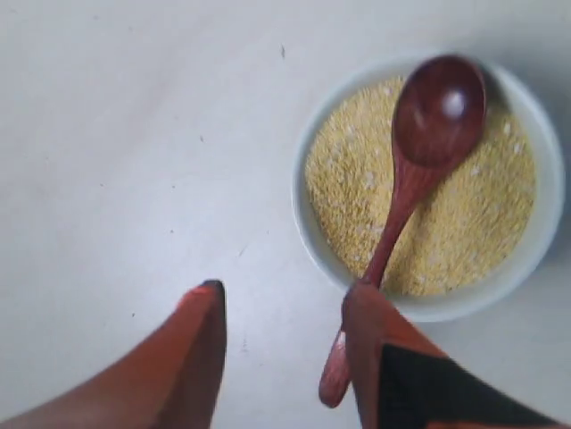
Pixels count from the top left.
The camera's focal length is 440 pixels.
Cam view up-or-down from the tool axis for the spoon: up
tool tip to the spoon along axis (cm): 10.1
the bowl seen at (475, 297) sideways distance from gripper (cm; use signs: + is right): 8.8
the spoon horizontal offset from tool tip (cm; positive means right): 6.9
forward end effector travel left to the bowl (cm): 7.6
